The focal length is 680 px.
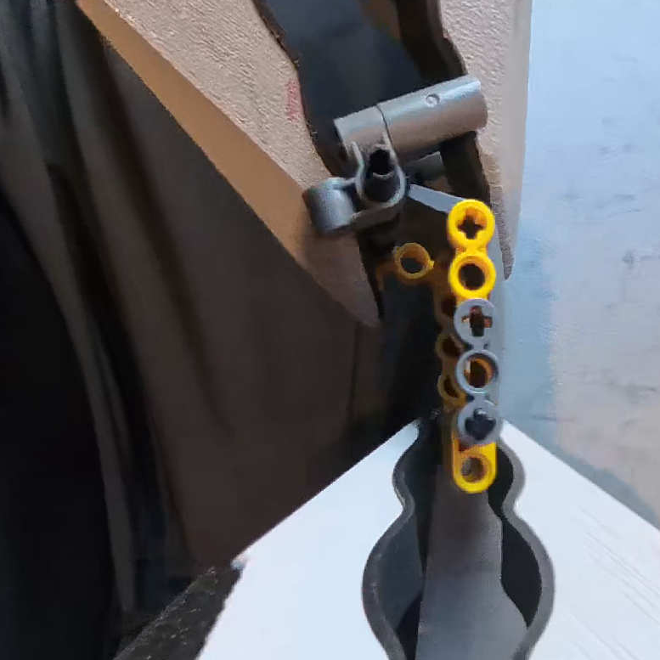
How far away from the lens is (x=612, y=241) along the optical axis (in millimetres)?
157

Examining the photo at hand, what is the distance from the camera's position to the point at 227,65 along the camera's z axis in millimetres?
116

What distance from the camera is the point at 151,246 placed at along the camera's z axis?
0.267m

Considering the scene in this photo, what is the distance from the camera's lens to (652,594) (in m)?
0.078

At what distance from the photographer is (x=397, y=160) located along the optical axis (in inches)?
4.46

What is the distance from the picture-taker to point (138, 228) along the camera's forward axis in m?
0.268

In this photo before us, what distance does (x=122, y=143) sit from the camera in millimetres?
277

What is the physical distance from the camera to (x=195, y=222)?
10.28 inches

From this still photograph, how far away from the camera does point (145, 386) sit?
10.08 inches
